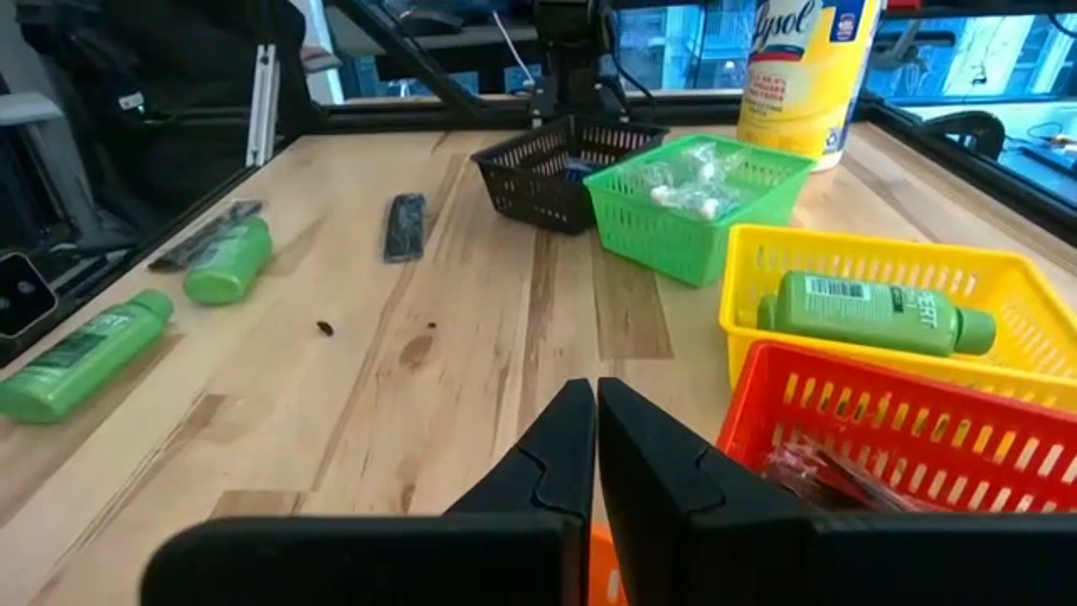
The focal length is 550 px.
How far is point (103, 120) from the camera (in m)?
0.74
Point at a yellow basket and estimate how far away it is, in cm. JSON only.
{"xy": [988, 280], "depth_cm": 28.9}
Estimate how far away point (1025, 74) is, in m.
3.38
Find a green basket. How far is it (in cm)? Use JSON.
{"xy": [663, 238], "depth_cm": 36.4}
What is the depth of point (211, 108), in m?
0.76
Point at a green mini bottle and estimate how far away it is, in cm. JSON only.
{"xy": [61, 377], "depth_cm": 28.8}
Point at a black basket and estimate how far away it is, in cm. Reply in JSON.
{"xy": [532, 175], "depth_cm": 43.3}
